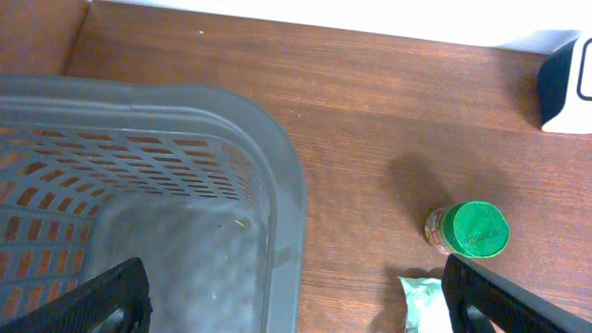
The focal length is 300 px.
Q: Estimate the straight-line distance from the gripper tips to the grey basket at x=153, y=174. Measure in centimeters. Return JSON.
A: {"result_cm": 27.2}
